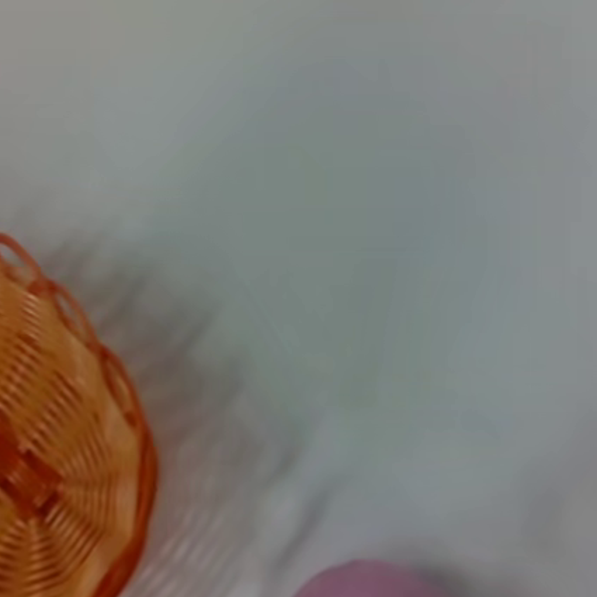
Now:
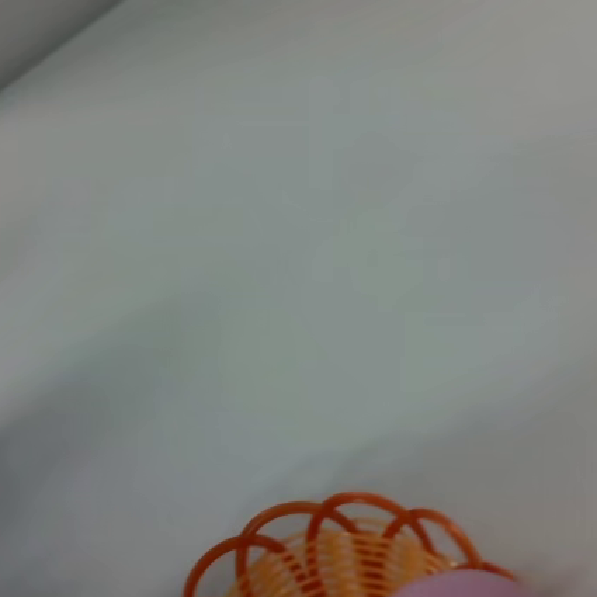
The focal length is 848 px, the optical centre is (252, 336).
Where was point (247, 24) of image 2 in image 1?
out of view
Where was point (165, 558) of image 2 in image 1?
out of view
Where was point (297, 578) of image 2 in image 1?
out of view
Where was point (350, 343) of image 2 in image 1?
out of view
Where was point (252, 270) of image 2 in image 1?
out of view
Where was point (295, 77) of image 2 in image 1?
out of view
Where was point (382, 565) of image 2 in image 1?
out of view
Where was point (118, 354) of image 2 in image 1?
out of view
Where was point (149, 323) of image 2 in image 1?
out of view
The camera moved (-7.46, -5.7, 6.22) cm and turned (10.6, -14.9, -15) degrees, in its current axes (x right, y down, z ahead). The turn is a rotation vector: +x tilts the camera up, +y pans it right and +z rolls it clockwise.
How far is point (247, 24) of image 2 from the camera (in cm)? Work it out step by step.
In image 1: out of view, so can't triangulate
Estimated depth ≈ 55.1 cm
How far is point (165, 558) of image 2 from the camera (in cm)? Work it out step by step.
In image 1: out of view, so can't triangulate
Estimated depth ≈ 34.0 cm
